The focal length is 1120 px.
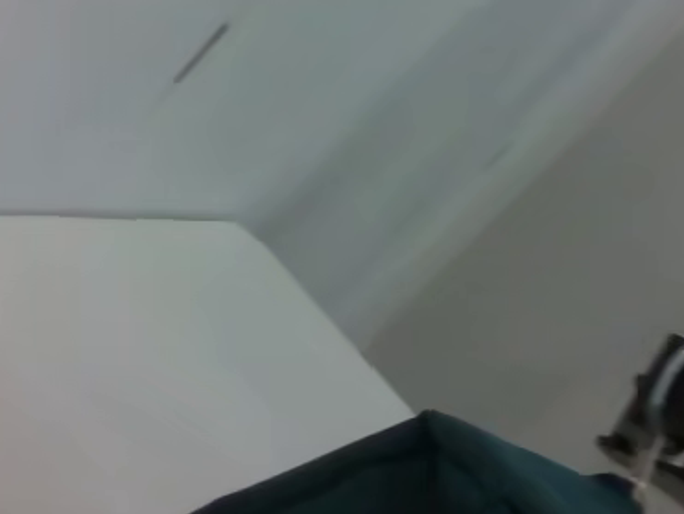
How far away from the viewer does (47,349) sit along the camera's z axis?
1.748 feet

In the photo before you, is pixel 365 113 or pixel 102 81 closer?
pixel 102 81

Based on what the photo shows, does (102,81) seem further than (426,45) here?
No

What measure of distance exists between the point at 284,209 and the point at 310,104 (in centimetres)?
15.7

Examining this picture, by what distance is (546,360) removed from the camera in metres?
1.620

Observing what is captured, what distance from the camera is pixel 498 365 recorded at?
1638 millimetres

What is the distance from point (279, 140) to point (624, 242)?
3.025ft

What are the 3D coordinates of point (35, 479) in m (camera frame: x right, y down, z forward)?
(-0.122, 0.089, 0.458)

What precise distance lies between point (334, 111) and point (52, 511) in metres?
0.418

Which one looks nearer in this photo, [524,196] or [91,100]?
[91,100]

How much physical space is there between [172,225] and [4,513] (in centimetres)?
33.2

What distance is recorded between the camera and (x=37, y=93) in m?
0.517

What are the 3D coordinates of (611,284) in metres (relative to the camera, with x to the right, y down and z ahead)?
(0.381, 0.039, 1.588)

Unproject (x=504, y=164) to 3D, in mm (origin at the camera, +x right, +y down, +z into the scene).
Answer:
(195, -111, 1346)

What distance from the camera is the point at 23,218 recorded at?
60.2 cm

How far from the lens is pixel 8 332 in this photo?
1.703 ft

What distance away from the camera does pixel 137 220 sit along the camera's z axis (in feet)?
2.323

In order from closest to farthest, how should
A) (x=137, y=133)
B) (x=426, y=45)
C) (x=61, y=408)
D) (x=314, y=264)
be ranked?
1. (x=61, y=408)
2. (x=137, y=133)
3. (x=426, y=45)
4. (x=314, y=264)

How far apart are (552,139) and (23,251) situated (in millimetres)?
962

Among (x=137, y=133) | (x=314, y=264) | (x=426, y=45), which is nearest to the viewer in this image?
(x=137, y=133)

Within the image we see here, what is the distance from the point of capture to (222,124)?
684 millimetres

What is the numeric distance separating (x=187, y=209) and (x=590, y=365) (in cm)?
98.6

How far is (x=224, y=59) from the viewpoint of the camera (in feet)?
2.022
